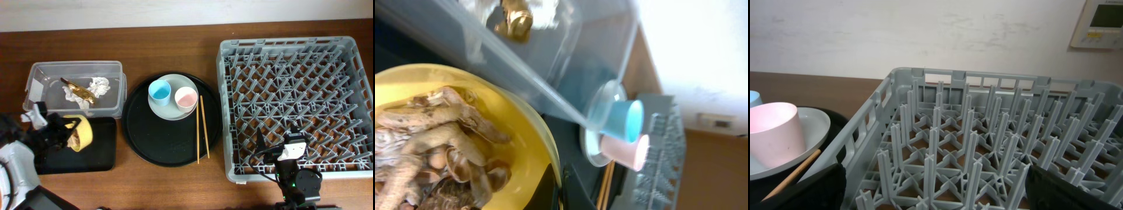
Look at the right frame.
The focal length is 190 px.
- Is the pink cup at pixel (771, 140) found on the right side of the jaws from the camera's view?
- no
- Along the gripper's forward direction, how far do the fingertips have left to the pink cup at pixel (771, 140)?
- roughly 15 cm
